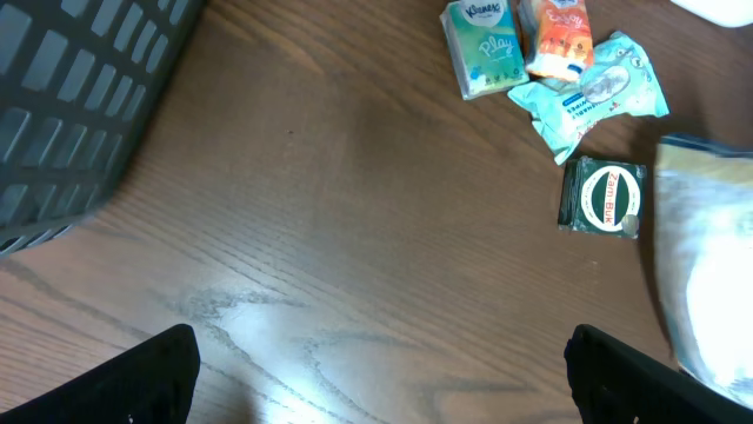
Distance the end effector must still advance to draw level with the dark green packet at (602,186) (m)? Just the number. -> 0.229
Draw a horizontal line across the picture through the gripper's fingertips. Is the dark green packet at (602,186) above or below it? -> above
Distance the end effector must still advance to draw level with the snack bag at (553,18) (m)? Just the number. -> 0.256
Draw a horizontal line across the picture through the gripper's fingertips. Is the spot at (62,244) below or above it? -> above
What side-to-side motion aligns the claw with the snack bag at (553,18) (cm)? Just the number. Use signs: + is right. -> +13.3
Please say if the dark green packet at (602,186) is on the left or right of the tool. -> right
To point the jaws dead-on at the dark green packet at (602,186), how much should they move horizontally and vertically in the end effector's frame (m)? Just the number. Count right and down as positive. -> (+0.190, +0.050)
